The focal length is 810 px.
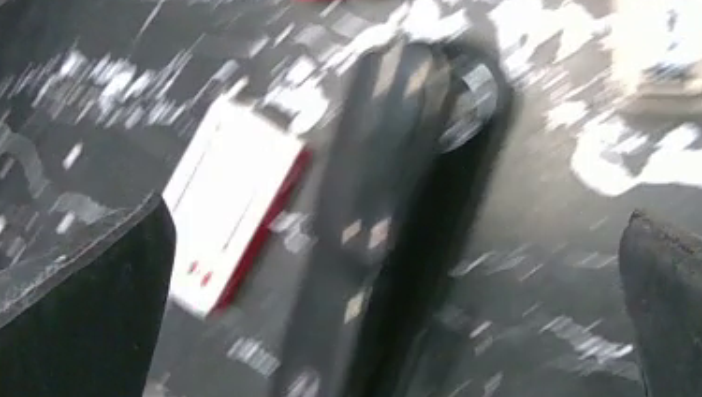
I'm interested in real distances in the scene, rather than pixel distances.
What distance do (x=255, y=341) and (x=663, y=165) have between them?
155 millimetres

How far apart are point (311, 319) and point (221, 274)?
0.061 m

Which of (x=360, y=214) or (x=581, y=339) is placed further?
(x=581, y=339)

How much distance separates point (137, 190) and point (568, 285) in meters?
0.167

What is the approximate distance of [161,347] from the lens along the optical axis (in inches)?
12.41

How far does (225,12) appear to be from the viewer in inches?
12.12

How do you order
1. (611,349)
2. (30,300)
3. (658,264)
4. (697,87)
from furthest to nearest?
(611,349) → (697,87) → (658,264) → (30,300)

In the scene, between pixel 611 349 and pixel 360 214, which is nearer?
pixel 360 214

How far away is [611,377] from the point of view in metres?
0.256

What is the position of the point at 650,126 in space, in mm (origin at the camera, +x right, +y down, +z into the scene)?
(96, -23, 252)

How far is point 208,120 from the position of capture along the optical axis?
0.972 feet

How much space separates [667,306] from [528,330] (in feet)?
0.477

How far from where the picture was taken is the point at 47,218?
336 mm

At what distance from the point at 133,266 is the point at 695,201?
18.2 centimetres

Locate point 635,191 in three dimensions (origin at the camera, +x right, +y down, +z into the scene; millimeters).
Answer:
(91, -2, 253)

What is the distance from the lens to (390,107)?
0.225 meters

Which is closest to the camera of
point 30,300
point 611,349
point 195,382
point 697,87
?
point 30,300

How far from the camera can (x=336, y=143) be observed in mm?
233

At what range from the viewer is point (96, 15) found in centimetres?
33.0

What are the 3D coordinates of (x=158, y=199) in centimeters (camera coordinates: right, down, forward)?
(-3.4, 0.0, 14.8)

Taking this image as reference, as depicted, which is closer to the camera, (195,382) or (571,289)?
(571,289)

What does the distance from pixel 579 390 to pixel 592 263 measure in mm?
41

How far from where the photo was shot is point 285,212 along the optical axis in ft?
0.977
